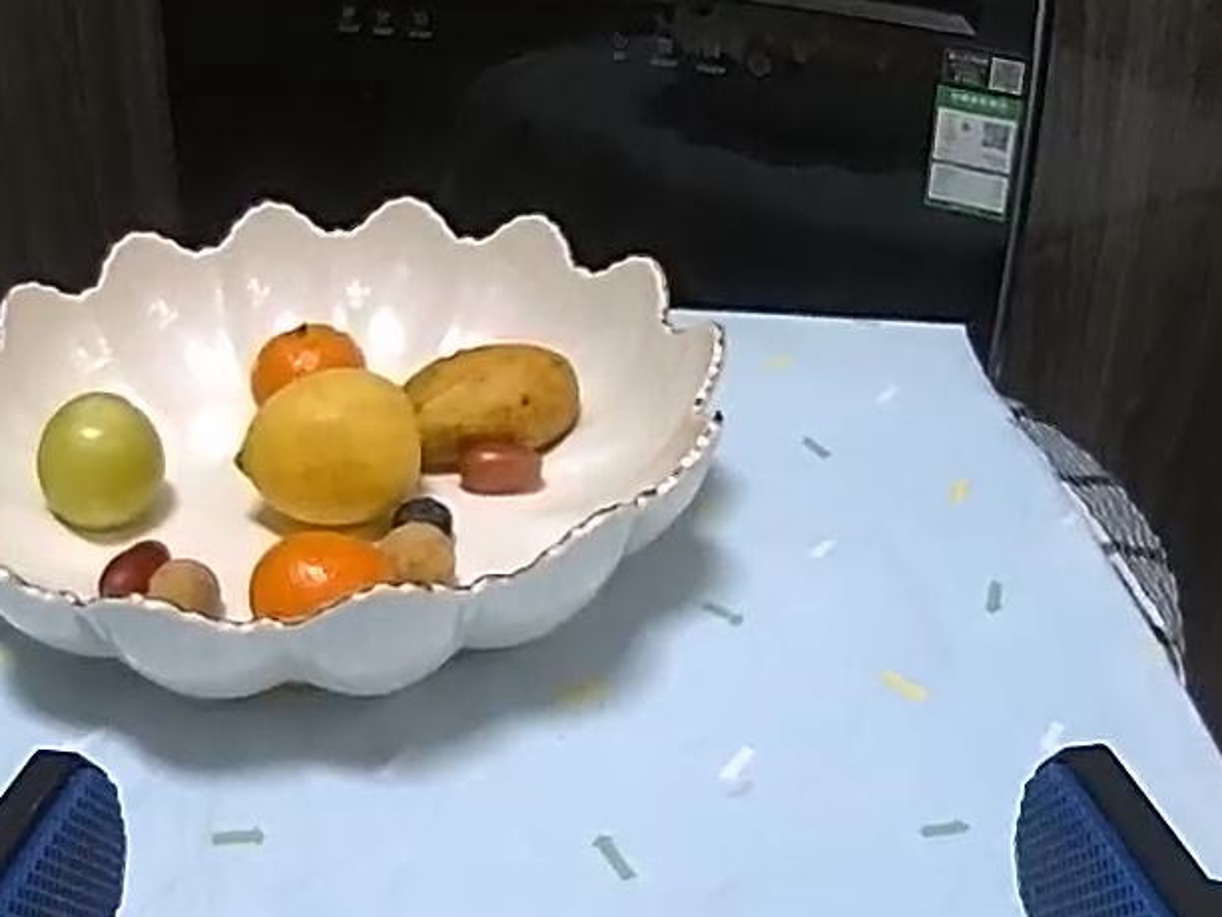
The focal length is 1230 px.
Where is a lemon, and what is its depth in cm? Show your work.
Position in the image: (333, 441)
Edges: (242, 448), (419, 448)
Apparent span = 419 − 242 = 177 px
Physical span ≈ 6.1 cm
Depth = focal length × physical span ÷ apparent span = 1230 × 6.1 ÷ 177 = 42.4 cm
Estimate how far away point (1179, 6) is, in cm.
51.1
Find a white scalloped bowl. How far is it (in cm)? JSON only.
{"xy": [168, 333], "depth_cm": 49.9}
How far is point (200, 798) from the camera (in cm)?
32.6
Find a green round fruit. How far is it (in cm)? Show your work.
Position in the image: (102, 451)
Edges: (100, 393), (100, 531)
Apparent span = 531 − 393 = 138 px
Physical span ≈ 4.9 cm
Depth = focal length × physical span ÷ apparent span = 1230 × 4.9 ÷ 138 = 43.7 cm
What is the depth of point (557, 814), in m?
0.325
